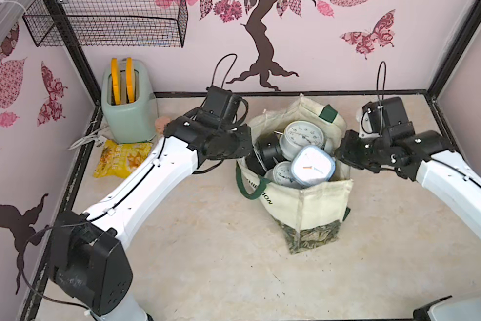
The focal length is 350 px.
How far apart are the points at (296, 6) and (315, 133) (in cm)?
39.6
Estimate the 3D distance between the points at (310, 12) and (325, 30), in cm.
7.8
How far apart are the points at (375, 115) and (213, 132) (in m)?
0.30
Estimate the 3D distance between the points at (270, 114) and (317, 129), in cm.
13.7
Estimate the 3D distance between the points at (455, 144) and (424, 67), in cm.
28.4
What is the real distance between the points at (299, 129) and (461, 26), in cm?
62.6
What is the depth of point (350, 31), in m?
1.11
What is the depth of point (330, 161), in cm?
81.7
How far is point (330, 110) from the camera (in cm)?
90.2
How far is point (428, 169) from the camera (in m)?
0.55
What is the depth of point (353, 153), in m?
0.74
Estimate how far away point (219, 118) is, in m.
0.63
